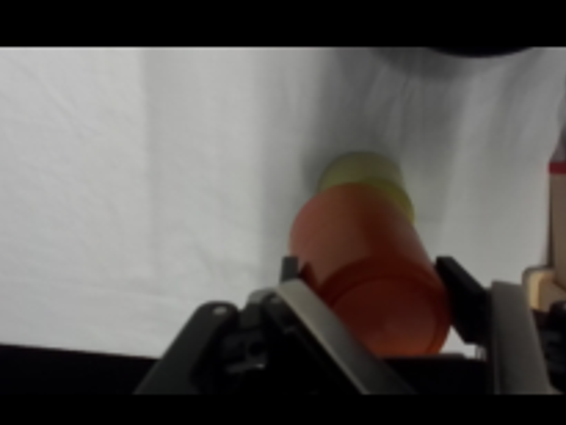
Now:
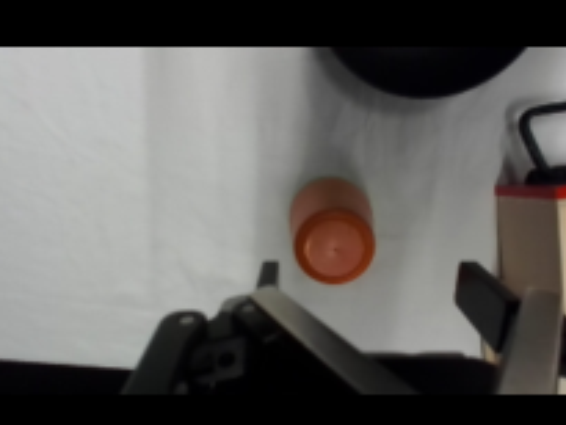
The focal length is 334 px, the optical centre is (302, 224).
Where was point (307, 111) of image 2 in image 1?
[337, 77]
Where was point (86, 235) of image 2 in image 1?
[95, 215]
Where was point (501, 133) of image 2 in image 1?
[560, 102]
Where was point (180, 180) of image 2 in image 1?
[195, 155]
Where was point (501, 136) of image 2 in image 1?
[559, 105]
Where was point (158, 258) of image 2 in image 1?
[171, 240]
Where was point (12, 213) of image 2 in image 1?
[15, 191]
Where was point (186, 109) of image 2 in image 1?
[201, 74]
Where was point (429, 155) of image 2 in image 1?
[474, 128]
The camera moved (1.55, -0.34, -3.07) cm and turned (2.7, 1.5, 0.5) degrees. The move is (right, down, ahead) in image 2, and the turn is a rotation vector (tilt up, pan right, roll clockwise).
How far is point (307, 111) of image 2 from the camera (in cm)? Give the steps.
Same point in image 1: (337, 77)
Lens distortion: small
With the camera's turn undone = (337, 77) rotated by (-2.7, -1.5, -0.5) degrees = (326, 95)
Disparity in x = 326 - 307 = 19 px
Pixels from centre = 326 - 302 = 24 px
Depth = (focal length * move right - pixels from centre * move ahead) / disparity = (334 * 1.55 - 24 * (-3.07)) / 19 = (517.7 - (-73.68)) / 19 = 591.38 / 19 = 31.1 cm
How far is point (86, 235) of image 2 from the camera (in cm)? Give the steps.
Same point in image 1: (95, 215)
Lens distortion: small
With the camera's turn undone = (95, 215) rotated by (-2.7, -1.5, -0.5) degrees = (83, 233)
Disparity in x = 83 - 86 = -3 px, too small to triangulate
Estimated depth: about 35.1 cm
